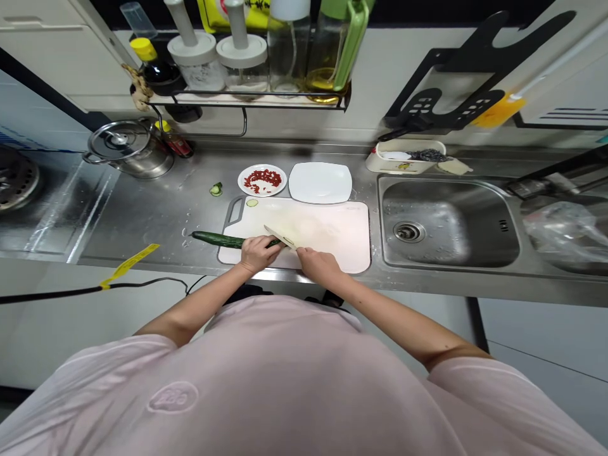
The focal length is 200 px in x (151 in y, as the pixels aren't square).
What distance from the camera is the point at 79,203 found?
52.5cm

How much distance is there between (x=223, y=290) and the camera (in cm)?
40.9

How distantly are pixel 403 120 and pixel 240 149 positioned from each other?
1.534ft

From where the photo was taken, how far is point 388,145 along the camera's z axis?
25.23 inches

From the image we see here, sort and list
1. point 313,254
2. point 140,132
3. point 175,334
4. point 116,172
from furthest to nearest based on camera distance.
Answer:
1. point 116,172
2. point 140,132
3. point 313,254
4. point 175,334

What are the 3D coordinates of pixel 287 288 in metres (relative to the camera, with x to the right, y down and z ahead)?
(-0.100, 0.444, 1.121)

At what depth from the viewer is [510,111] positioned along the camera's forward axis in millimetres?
481

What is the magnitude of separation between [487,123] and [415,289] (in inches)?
20.81

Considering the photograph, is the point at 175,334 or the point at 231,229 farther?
the point at 231,229

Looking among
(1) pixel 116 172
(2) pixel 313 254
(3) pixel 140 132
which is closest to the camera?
(2) pixel 313 254

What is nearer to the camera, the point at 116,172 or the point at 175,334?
the point at 175,334

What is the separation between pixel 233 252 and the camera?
51.5cm

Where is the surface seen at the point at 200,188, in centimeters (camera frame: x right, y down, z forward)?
(-32.9, -16.6, 58.5)

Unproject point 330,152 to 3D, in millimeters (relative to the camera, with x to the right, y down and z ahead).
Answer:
(79, -324, 660)

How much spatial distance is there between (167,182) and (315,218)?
0.502 meters

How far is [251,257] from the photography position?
456mm

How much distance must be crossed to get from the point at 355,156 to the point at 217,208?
480 millimetres

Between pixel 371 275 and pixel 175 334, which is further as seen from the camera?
pixel 371 275

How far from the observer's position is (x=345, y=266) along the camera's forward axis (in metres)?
0.539

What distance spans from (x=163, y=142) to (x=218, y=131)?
0.178 m

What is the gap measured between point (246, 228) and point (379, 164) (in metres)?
0.456

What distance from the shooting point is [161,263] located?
49.6 centimetres

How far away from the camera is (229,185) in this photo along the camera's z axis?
0.588 m
